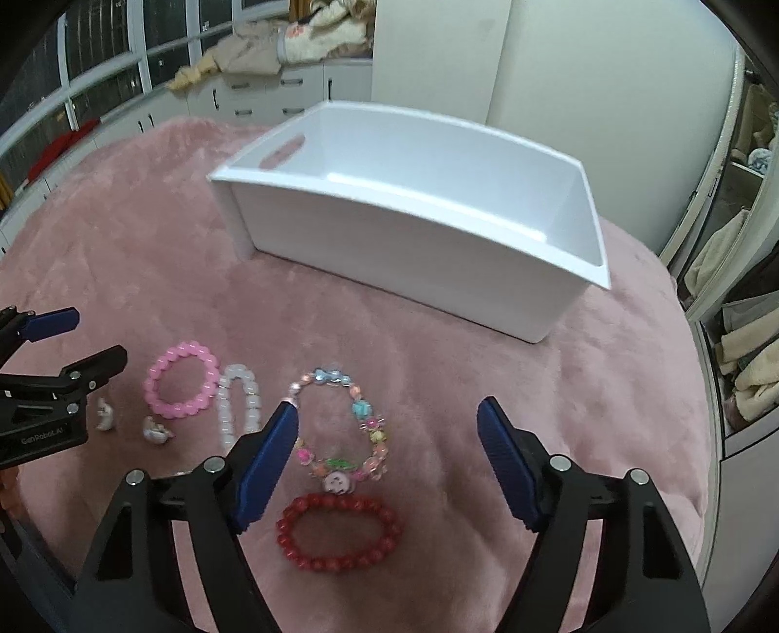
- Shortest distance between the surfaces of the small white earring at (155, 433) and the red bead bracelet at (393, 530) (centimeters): 10.4
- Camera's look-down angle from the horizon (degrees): 56
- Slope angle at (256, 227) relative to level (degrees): 87
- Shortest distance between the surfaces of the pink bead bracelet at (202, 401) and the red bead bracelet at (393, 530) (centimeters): 9.9
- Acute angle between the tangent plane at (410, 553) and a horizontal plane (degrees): 0
